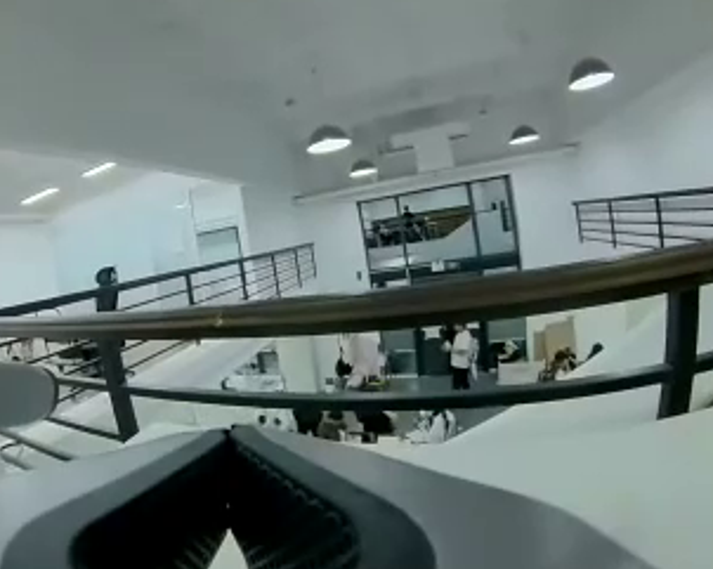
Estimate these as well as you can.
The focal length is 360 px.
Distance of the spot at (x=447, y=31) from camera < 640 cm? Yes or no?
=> Yes.
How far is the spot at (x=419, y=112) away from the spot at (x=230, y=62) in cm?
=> 381 cm.
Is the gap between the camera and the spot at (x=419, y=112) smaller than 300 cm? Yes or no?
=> No.
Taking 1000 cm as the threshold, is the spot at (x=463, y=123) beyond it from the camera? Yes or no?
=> No.
